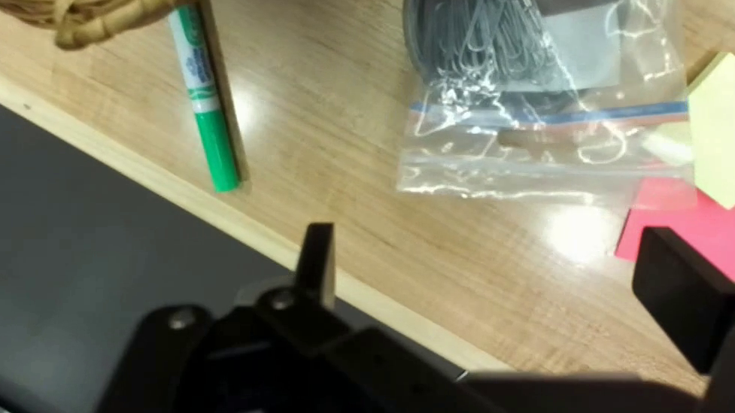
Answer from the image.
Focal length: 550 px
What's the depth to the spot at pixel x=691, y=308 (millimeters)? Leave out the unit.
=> 131
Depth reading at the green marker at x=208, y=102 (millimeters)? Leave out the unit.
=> 290
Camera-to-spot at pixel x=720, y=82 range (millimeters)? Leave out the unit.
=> 226
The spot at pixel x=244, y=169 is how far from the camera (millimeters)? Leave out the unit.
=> 316
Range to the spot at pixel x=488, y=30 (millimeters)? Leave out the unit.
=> 210
